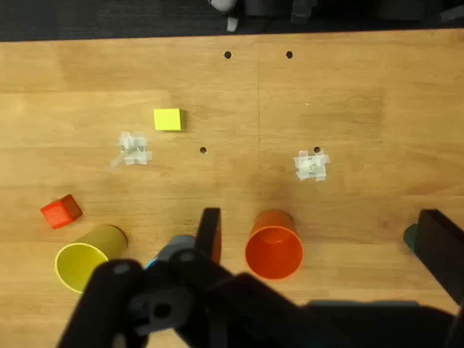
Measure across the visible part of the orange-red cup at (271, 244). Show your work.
Real size ≈ 8.3 cm
Edge pixels: (249, 236), (302, 255)
Size in the image = √((302 − 249)² + (255 − 236)²) = 56 px
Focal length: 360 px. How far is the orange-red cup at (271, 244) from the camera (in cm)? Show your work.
Distance from the camera = focal length × real size / size in the image = 360 × 8.3 / 56 = 53.4 cm
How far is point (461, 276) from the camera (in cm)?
12.8
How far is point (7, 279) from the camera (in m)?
0.60
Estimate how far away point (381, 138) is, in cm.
49.8
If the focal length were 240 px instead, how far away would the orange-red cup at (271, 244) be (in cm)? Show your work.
Distance from the camera = focal length × real size / size in the image = 240 × 8.3 / 56 = 35.6 cm
